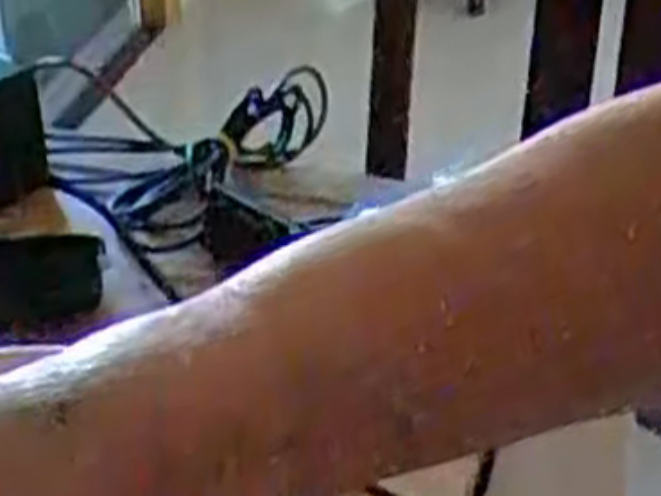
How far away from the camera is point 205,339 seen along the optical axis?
0.284m

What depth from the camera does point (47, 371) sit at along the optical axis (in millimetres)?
285

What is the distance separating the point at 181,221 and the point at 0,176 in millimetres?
111

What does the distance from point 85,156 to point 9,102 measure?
0.052 meters

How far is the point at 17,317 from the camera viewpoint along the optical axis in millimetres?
656

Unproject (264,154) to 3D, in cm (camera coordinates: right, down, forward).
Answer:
(-3.9, -5.5, 81.8)

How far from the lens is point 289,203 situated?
0.768 meters

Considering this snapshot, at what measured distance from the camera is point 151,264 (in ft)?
2.298

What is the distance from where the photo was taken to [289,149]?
0.830 m

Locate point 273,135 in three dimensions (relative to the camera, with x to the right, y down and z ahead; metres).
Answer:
(-0.034, -0.067, 0.814)

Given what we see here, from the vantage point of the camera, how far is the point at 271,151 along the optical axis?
0.821 meters

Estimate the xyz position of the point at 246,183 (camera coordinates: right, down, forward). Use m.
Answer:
(-0.047, -0.036, 0.774)

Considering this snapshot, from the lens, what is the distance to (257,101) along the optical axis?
0.798 metres

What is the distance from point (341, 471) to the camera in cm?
32.6
